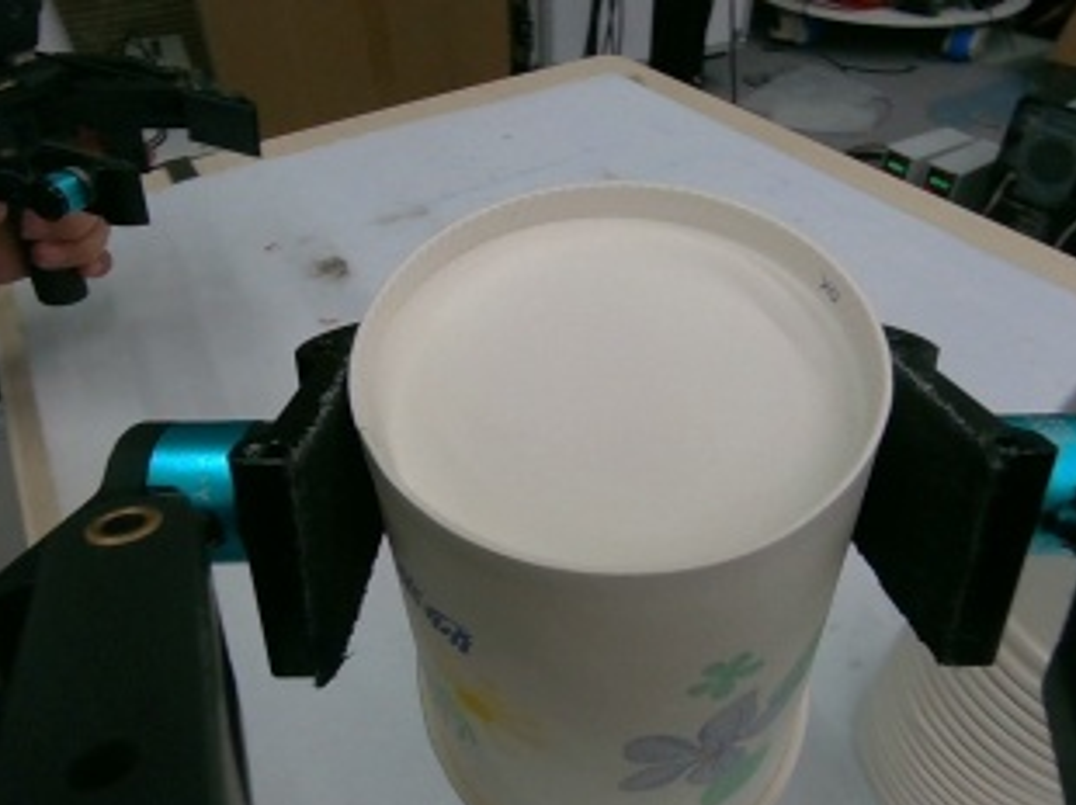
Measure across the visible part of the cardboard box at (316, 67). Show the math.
Real size ≈ 73.3 cm
Edges: (213, 67), (508, 67)
Size in pixels = 508 − 213 = 295 px
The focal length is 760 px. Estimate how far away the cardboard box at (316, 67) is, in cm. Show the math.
Distance = focal length × real size / size in pixels = 760 × 73.3 / 295 = 188.8 cm
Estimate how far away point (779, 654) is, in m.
0.09
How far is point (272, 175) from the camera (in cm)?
55.4
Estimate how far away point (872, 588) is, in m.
0.28
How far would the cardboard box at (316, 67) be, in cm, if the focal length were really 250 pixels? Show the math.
Distance = focal length × real size / size in pixels = 250 × 73.3 / 295 = 62.1 cm
